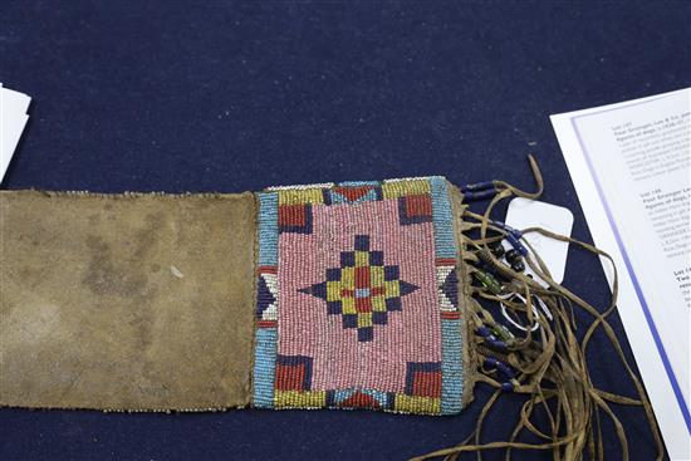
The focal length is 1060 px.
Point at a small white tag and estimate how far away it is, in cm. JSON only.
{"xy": [540, 241], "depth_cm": 64.9}
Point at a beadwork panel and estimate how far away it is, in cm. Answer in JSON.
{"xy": [357, 298], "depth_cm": 62.0}
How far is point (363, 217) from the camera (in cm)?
62.7
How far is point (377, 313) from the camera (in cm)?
61.8
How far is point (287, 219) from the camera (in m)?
0.628
